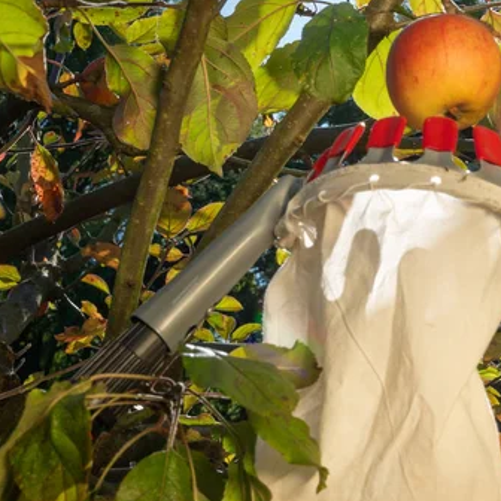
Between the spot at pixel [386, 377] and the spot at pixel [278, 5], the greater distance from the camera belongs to the spot at pixel [278, 5].
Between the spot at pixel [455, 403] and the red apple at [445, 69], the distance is 196 mm.
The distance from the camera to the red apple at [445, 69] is 797 mm.
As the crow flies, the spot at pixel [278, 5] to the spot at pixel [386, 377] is 295 mm.
